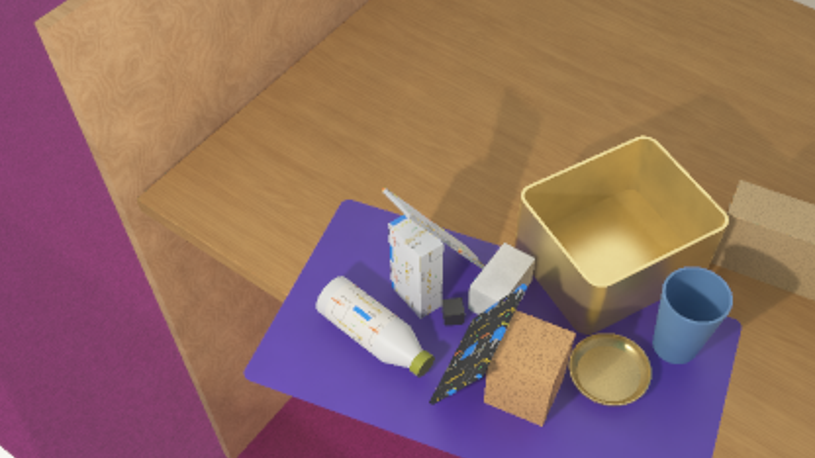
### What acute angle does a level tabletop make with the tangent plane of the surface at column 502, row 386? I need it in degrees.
90

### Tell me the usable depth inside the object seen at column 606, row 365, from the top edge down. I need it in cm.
1.2

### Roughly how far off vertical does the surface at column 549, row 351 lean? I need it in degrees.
90

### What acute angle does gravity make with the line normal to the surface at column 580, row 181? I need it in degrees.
90

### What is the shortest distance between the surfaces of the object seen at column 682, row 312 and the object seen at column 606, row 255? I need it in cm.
2.3

